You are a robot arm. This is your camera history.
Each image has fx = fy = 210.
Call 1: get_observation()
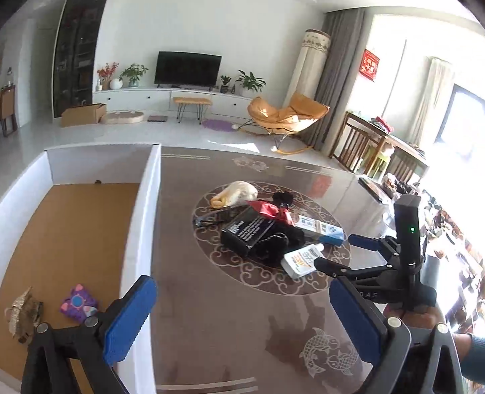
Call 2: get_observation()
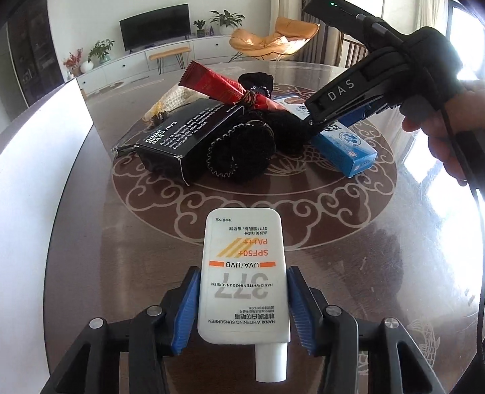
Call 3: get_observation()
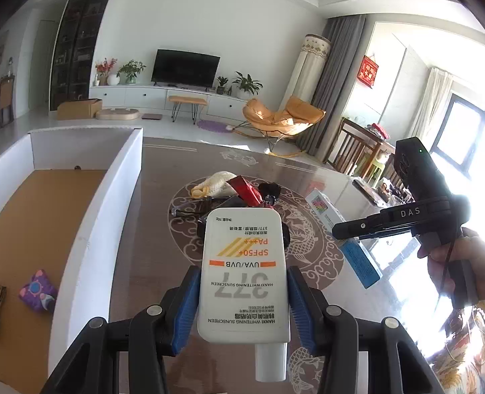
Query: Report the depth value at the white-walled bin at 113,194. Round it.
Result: Depth: 22 centimetres.
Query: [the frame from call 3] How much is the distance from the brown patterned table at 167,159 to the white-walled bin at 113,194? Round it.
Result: It comes to 29 centimetres.
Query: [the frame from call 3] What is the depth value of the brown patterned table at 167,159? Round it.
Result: Around 49 centimetres.
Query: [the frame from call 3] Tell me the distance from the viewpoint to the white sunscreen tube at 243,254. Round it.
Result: Maybe 12 centimetres.
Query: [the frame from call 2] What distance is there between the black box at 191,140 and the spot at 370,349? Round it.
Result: The distance is about 18 centimetres.
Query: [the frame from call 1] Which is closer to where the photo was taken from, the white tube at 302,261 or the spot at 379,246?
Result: That would be the spot at 379,246.
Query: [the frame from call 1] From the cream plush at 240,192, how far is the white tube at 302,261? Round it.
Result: Somewhere around 18 centimetres.
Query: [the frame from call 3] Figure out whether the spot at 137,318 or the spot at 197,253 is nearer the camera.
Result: The spot at 137,318.
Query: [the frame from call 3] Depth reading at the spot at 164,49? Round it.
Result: Somewhere near 213 centimetres.
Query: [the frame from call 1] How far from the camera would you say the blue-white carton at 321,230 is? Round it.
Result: The depth is 41 centimetres.
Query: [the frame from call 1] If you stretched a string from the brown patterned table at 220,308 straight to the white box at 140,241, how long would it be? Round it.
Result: 14 centimetres
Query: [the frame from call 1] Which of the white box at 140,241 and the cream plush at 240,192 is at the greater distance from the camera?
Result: It's the cream plush.
